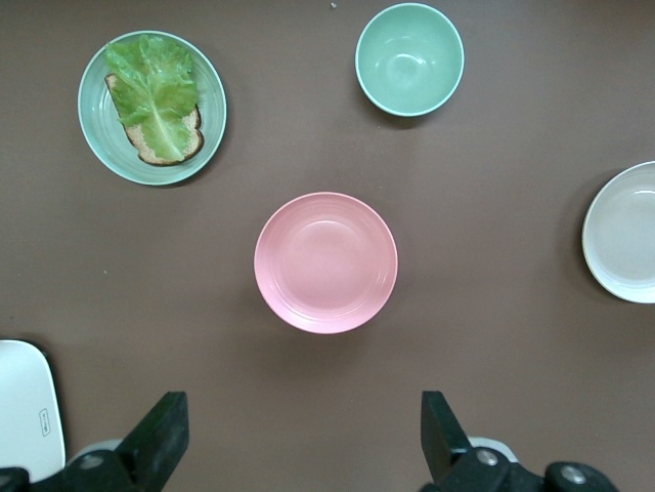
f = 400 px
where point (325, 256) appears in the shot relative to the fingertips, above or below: above
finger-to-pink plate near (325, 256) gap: 41 cm
